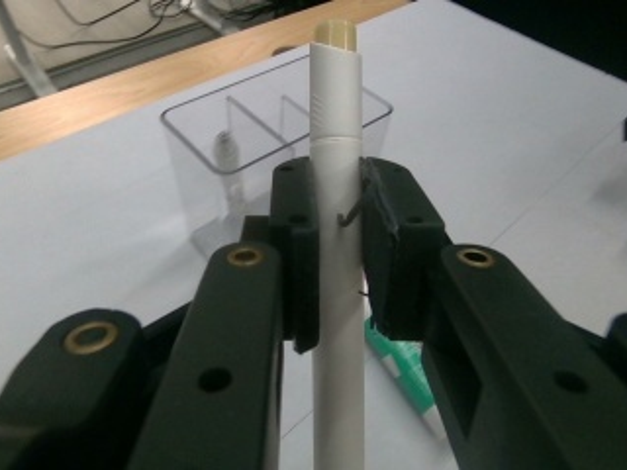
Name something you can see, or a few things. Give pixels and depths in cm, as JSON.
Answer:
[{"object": "box", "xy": [189, 147], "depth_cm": 20.5}, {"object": "green-labelled tube", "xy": [396, 365], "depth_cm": 23.0}, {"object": "stick", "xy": [337, 128], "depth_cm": 10.2}]

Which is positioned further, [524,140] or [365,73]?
[365,73]

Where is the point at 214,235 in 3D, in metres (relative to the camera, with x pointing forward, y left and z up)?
(0.248, 0.058, -0.001)

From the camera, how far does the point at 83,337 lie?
0.207 ft

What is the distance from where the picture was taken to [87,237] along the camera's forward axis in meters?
0.288

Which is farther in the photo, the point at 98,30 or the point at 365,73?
the point at 98,30

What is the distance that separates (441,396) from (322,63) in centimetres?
7.7

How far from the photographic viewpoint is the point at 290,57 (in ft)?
1.505

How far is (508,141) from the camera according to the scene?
1.301ft

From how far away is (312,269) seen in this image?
0.282 feet

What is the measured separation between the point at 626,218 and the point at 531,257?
10.5 centimetres

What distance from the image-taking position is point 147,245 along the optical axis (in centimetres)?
28.8

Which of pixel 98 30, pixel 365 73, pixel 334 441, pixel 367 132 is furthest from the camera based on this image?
pixel 98 30

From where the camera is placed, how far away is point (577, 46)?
2.767 feet

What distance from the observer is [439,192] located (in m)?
0.345

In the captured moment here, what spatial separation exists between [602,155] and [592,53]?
588mm

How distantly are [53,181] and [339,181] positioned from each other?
0.973 ft

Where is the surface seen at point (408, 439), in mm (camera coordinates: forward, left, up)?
(224, -50, -108)
